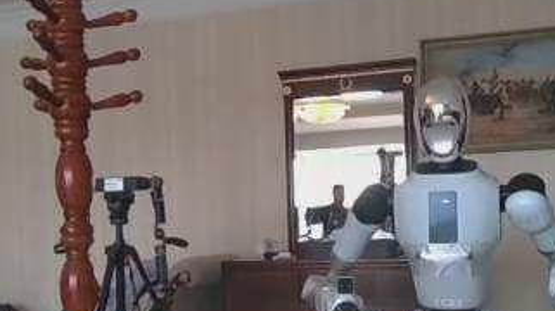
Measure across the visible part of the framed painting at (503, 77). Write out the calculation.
Real size ~ 58.8 cm
Endpoints: (501, 33), (507, 149)
Apparent size = sqrt((507 - 501)**2 + (149 - 33)**2) = 116 px
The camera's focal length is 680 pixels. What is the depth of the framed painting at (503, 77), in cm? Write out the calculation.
Depth = focal length * real size / apparent size = 680 * 58.8 / 116 = 344.7 cm
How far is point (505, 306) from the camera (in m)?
3.465
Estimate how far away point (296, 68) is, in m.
3.756
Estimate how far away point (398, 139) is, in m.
3.555
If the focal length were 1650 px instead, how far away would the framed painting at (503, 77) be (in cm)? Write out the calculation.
Depth = focal length * real size / apparent size = 1650 * 58.8 / 116 = 836.4 cm
